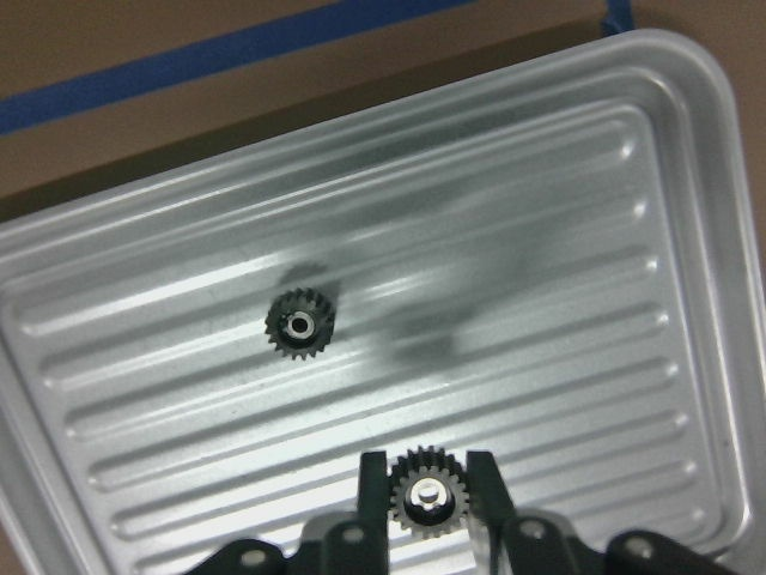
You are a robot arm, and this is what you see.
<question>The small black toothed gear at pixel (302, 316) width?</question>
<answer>20 millimetres</answer>
